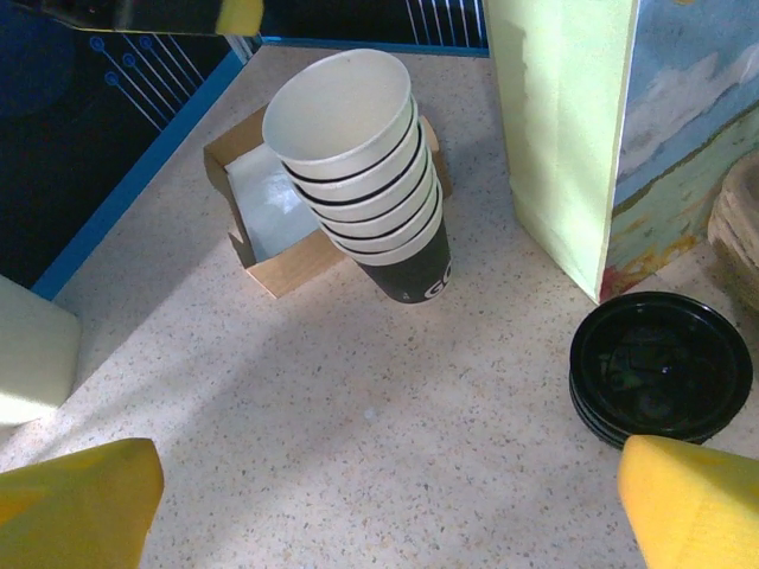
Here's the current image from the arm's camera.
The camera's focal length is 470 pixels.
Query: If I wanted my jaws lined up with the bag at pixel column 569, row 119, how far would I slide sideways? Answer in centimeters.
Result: Right by 9.7 cm
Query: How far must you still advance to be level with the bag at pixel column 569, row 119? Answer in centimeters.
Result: Roughly 19.0 cm
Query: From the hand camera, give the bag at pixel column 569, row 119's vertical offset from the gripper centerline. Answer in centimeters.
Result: Up by 4.5 cm
